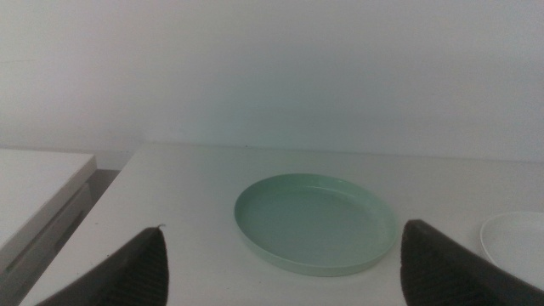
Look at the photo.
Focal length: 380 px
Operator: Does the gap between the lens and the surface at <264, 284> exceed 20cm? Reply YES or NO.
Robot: YES
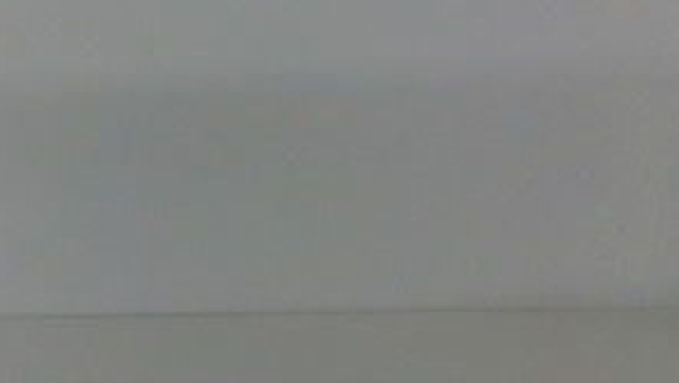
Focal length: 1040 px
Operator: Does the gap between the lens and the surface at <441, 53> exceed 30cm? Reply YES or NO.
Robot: YES
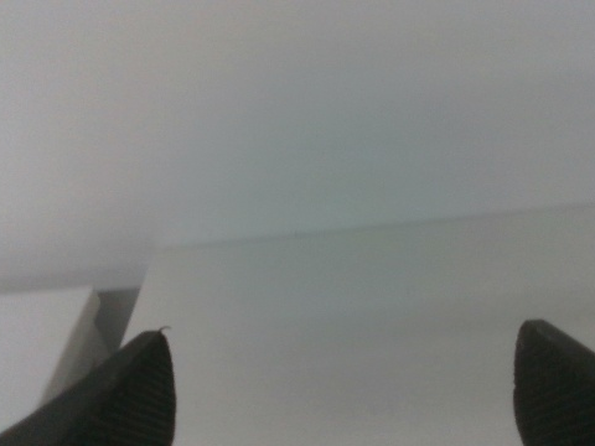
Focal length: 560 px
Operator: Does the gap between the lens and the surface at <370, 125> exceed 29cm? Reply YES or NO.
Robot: YES
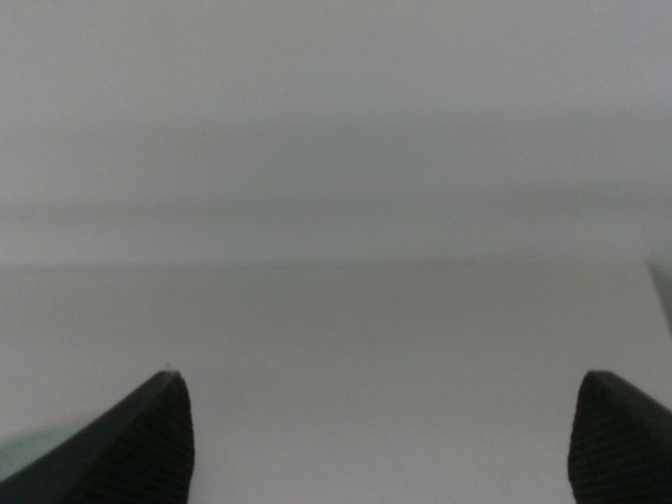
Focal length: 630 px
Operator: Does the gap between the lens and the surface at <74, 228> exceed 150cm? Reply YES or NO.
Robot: NO
